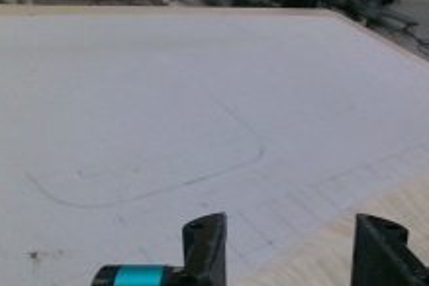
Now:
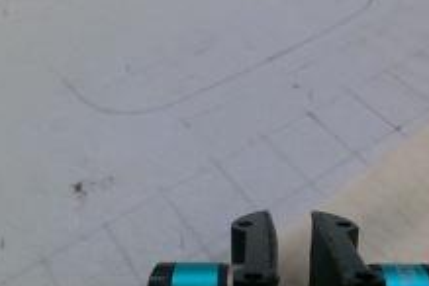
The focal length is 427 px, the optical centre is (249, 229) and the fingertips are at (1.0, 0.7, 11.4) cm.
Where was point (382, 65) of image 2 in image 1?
[264, 199]
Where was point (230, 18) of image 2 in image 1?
[161, 149]
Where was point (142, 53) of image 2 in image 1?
[92, 163]
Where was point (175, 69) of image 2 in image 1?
[117, 179]
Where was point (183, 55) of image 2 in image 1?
[123, 170]
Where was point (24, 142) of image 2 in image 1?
out of view
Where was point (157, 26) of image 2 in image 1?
[106, 145]
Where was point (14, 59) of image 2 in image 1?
out of view
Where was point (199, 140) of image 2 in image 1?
[131, 233]
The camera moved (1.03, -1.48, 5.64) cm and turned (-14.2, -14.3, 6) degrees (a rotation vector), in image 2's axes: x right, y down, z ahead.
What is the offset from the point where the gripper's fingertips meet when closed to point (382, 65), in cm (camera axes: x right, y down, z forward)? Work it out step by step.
Same point in image 1: (264, 199)
Lens distortion: small
With the camera's turn undone = (264, 199) rotated by (14.2, 14.3, -6) degrees = (368, 77)
Disparity in x = 368 − 382 = -14 px
Pixels from centre = 368 − 249 = 119 px
Depth = (focal length × move right − pixels from centre × move ahead) ÷ disparity = (427 × 1.03 − 119 × 5.64) ÷ (-14) = (439.81 − 671.16) ÷ (-14) = -231.35 ÷ (-14) = 16.5 cm
Right of the camera = (x − centre x) × depth ÷ focal length = (382 − 249) × 16.5 ÷ 427 = 5.1 cm
Down from the camera = (y − centre y) × depth ÷ focal length = (65 − 229) × 16.5 ÷ 427 = -6.3 cm
From the fingertips = (right, down, depth) − fingertips = (5.1, -6.3, 16.5) − (1.0, 0.7, 11.4) = (4.1, -7.0, 5.1) cm
Is that point where the fingertips would close? no
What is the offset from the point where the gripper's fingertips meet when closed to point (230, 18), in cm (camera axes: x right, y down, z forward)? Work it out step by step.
Same point in image 1: (161, 149)
Lens distortion: small
With the camera's turn undone = (161, 149) rotated by (14.2, 14.3, -6) degrees = (252, 39)
Disparity in x = 252 − 230 = 22 px
Pixels from centre = 252 − 249 = 3 px
Depth = (focal length × move right − pixels from centre × move ahead) ÷ disparity = (427 × 1.03 − 3 × 5.64) ÷ 22 = (439.81 − 16.92) ÷ 22 = 422.89 ÷ 22 = 19.2 cm
Right of the camera = (x − centre x) × depth ÷ focal length = (230 − 249) × 19.2 ÷ 427 = -0.9 cm
Down from the camera = (y − centre y) × depth ÷ focal length = (18 − 229) × 19.2 ÷ 427 = -9.5 cm
From the fingertips = (right, down, depth) − fingertips = (-0.9, -9.5, 19.2) − (1.0, 0.7, 11.4) = (-1.9, -10.2, 7.8) cm
Is that point where the fingertips would close? no
